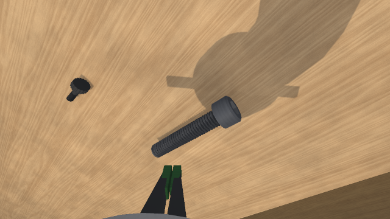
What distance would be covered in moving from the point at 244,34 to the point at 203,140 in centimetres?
13.5

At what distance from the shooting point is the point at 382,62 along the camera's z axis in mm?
138

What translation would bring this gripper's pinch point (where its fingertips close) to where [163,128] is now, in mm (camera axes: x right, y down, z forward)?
(-27, -19, 98)

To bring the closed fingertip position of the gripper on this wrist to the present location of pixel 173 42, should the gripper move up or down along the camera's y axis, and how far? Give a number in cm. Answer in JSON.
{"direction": "up", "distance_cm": 11.3}

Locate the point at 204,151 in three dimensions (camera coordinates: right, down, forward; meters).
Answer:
(0.014, 0.060, 0.224)

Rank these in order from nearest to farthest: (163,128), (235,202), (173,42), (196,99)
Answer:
(173,42) → (196,99) → (163,128) → (235,202)

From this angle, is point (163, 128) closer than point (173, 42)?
No

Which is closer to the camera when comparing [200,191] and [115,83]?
[115,83]

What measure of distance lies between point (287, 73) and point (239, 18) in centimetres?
7.0

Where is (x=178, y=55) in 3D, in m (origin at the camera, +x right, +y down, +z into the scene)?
(-0.018, -0.056, 0.166)

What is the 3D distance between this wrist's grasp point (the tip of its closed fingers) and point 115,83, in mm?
137

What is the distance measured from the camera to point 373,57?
0.137m

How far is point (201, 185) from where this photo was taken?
26.1cm

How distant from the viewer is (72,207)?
0.387 m

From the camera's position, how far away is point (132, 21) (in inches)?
6.20

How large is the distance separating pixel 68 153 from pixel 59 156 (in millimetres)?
26

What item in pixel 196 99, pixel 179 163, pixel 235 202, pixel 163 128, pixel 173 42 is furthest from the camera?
pixel 235 202

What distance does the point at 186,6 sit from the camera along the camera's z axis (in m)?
0.143

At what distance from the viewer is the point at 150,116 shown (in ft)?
0.691

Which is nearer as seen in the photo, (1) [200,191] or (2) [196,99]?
(2) [196,99]

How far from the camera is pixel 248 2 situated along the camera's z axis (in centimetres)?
13.4

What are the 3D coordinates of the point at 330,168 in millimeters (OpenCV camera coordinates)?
(171, 74, 200)

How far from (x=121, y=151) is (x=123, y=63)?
14.6cm

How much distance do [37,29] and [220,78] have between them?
0.214 metres

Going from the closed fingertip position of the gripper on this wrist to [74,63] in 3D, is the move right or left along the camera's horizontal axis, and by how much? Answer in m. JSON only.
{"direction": "left", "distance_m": 0.129}

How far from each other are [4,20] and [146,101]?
18.1 centimetres

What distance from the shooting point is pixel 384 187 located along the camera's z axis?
42.41 inches
